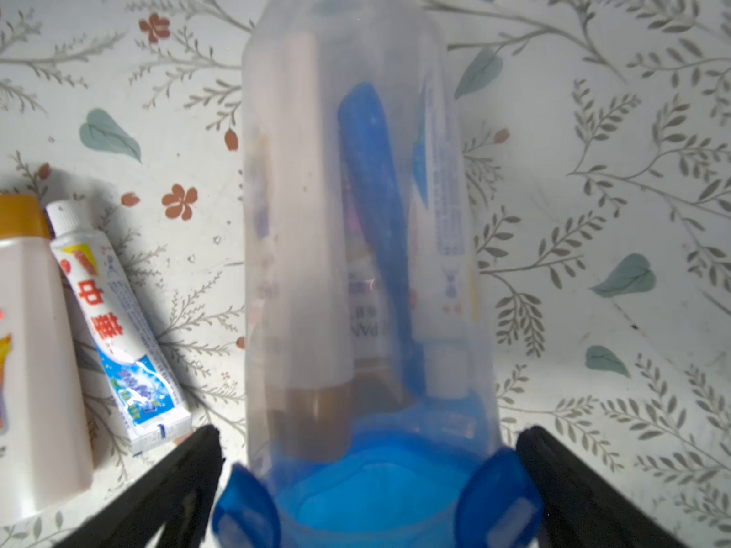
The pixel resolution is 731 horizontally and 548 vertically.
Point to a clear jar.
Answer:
(367, 238)

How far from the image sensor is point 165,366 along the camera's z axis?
0.136 metres

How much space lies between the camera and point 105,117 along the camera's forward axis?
0.148m

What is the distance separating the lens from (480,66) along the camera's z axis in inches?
5.92

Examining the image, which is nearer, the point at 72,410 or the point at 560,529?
the point at 560,529

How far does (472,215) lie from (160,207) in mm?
149

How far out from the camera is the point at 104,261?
13.4 cm

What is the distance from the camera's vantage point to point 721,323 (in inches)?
5.81

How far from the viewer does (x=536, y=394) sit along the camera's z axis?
0.479ft

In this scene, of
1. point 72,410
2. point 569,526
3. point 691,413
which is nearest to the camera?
point 569,526

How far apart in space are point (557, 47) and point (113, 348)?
0.796ft

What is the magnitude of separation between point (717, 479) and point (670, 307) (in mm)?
80

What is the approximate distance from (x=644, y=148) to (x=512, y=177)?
70mm

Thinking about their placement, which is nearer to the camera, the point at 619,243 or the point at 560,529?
the point at 560,529

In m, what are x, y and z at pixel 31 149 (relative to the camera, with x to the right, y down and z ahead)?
(-0.156, -0.055, 0.147)

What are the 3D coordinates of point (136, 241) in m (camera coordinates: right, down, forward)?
(-0.106, -0.014, 0.146)

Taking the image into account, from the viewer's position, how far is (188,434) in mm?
142

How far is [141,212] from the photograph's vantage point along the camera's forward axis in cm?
14.7
